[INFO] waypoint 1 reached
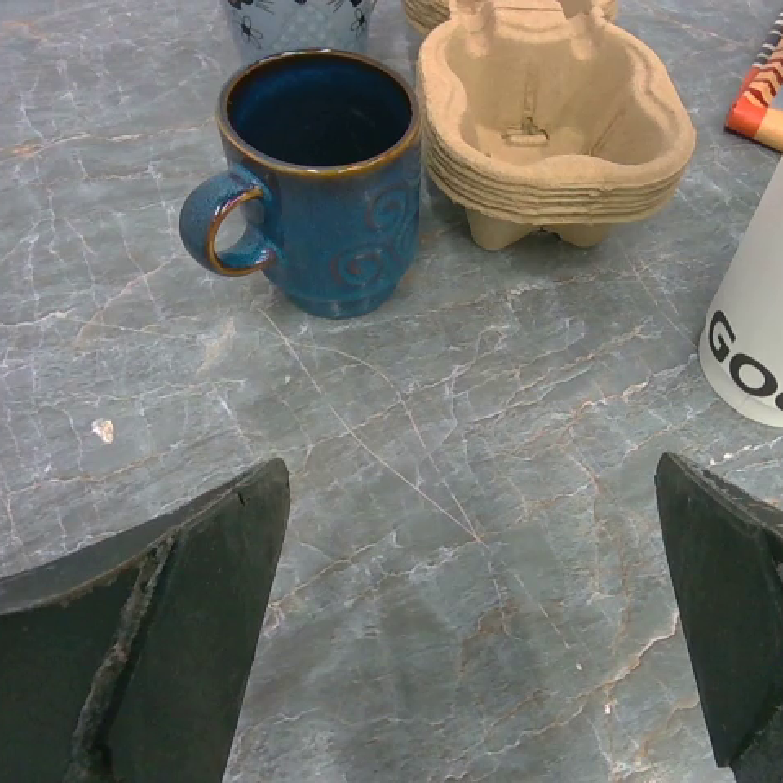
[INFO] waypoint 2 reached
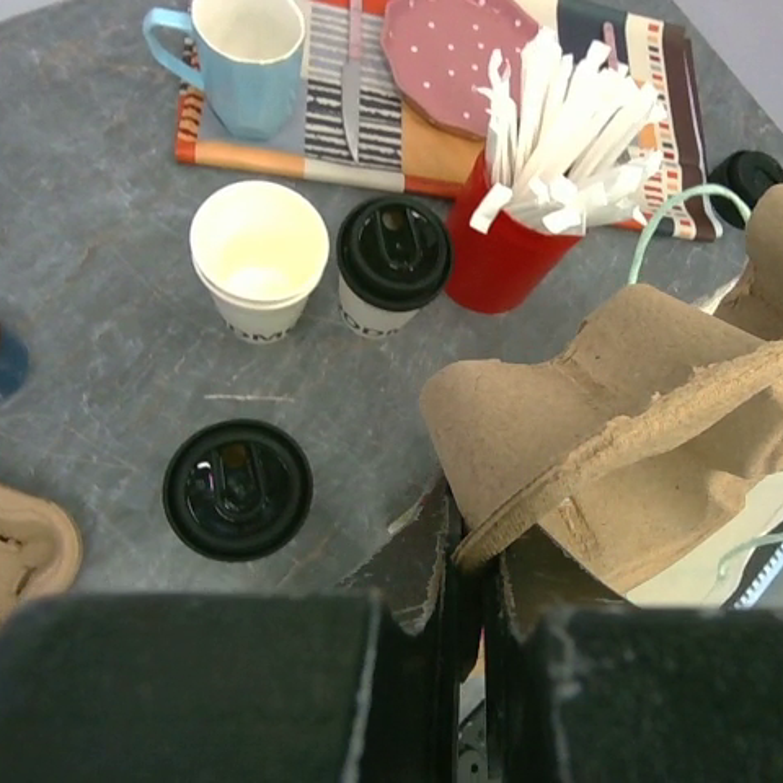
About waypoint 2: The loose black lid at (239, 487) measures 8.7 cm across.
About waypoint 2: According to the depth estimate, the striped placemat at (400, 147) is 62.8 cm from the camera.
